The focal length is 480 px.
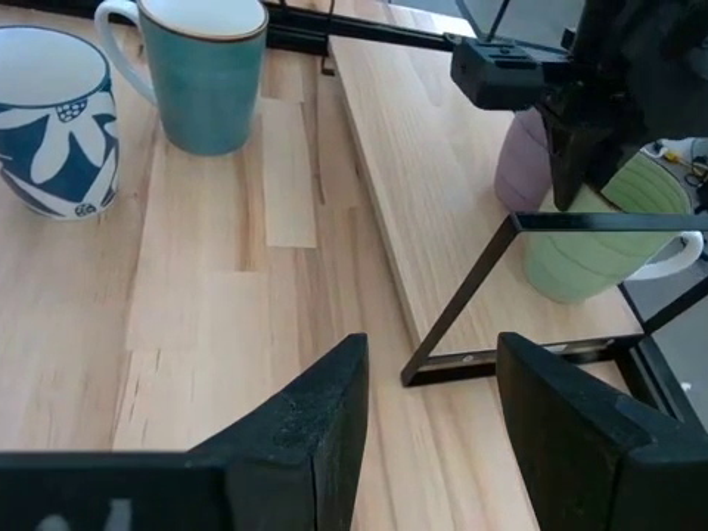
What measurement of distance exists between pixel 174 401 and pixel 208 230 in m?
0.143

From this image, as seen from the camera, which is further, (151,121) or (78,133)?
(151,121)

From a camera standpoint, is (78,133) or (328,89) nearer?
(78,133)

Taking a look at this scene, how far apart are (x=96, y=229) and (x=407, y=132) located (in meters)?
0.280

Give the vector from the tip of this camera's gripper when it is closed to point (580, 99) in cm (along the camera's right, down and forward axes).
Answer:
(10.3, -10.9, 14.1)

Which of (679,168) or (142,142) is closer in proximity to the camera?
(142,142)

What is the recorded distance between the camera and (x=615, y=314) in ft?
1.227

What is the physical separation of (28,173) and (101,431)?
0.173 metres

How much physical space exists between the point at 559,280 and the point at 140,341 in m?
0.300

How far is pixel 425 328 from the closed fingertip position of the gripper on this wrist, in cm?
22.4

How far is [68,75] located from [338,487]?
36.8 cm

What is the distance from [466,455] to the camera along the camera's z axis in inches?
12.78

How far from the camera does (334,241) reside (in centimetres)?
41.8

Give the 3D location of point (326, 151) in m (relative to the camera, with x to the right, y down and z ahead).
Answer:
(-0.026, -0.116, 0.489)

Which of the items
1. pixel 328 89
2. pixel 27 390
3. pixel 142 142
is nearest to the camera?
pixel 27 390

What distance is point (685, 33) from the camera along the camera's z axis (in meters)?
0.196

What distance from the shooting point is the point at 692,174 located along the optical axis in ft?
7.609

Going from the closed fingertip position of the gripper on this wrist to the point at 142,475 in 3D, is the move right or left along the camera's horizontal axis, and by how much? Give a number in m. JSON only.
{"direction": "left", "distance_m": 0.035}

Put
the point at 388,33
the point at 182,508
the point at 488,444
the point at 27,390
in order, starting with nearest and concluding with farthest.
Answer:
1. the point at 182,508
2. the point at 27,390
3. the point at 488,444
4. the point at 388,33

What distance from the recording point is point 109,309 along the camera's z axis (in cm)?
33.7

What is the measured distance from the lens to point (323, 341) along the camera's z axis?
35.6 cm

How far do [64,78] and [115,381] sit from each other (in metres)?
0.208

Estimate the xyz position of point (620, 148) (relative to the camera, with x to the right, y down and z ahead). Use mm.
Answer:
(156, -69, 267)

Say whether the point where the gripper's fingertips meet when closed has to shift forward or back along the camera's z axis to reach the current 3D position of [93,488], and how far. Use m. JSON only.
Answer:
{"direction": "back", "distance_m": 0.072}

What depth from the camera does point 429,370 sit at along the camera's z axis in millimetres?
357

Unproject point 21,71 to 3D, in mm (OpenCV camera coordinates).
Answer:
(-218, -128, 334)

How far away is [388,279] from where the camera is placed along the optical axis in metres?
0.404
